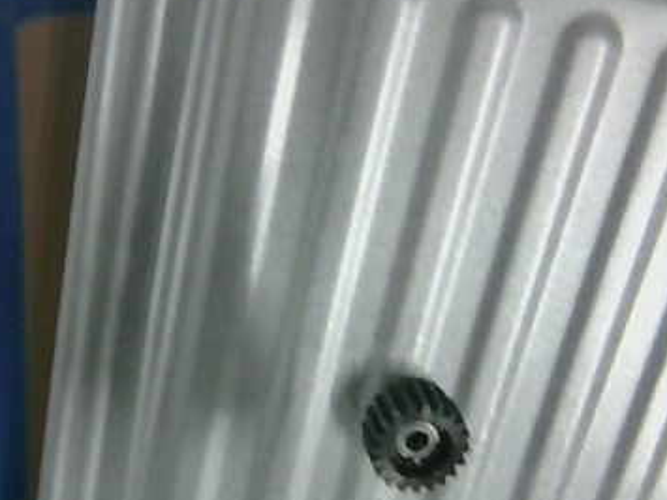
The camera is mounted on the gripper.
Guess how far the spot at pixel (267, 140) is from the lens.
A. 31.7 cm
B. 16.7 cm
B

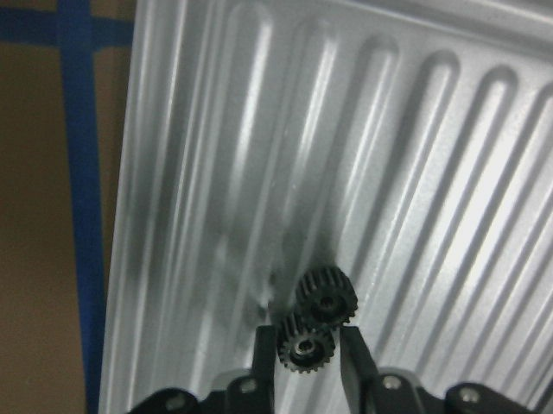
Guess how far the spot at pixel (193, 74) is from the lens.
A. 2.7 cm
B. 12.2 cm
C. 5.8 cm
B

